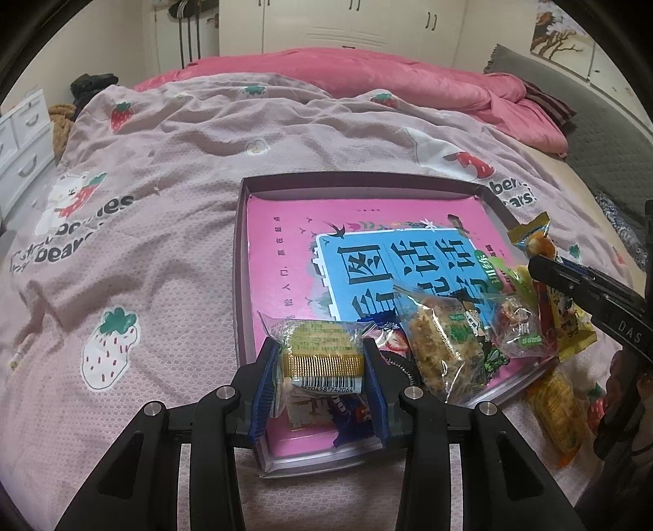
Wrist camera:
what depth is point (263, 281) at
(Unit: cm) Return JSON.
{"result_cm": 18.2}

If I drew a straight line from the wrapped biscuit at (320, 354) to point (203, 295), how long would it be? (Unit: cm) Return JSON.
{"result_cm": 11.0}

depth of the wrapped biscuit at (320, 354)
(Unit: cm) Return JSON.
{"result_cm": 10.4}

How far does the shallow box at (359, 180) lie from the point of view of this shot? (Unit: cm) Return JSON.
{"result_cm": 24.4}

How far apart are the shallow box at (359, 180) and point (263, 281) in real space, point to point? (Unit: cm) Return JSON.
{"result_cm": 14.6}

